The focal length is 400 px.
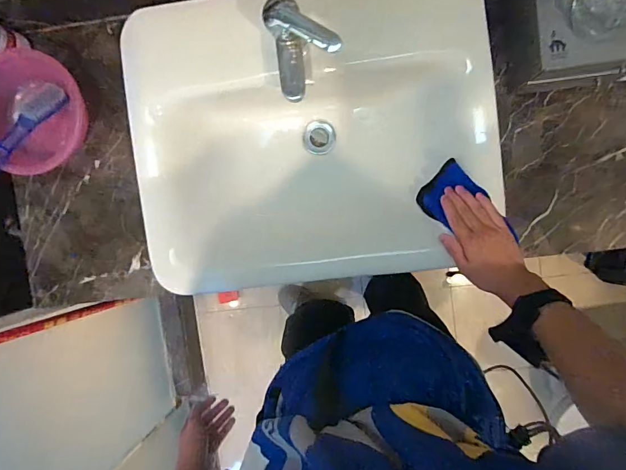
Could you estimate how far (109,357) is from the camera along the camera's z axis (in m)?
1.152

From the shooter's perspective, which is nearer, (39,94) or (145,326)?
(39,94)

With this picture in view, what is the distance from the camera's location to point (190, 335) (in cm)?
141.1

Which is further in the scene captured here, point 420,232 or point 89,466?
point 89,466

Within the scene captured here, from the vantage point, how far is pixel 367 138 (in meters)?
0.684

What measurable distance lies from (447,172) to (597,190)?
271mm

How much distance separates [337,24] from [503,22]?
266 millimetres

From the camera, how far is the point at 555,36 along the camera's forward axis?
0.502m

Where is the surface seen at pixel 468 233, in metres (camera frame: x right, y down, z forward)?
(0.221, -0.002, 0.551)

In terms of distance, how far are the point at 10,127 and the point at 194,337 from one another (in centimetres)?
89.6

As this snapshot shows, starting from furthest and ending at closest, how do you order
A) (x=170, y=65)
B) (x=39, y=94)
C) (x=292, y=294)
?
(x=292, y=294) > (x=39, y=94) > (x=170, y=65)

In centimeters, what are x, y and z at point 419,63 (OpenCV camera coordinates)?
(16.5, -26.5, 60.2)

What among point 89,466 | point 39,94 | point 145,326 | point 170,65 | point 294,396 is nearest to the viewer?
point 294,396

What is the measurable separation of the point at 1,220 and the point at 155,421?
0.789 metres

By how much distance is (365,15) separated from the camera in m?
0.605

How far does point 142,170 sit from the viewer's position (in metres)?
0.645

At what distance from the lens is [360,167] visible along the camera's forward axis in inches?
27.74

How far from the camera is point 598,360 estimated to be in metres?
0.380

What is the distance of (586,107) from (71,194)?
907mm

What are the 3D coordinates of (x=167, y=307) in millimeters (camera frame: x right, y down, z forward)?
(-469, 233, 1362)

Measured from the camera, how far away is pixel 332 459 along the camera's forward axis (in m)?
0.348

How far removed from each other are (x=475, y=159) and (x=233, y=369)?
1.156 metres

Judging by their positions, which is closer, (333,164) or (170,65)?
(170,65)
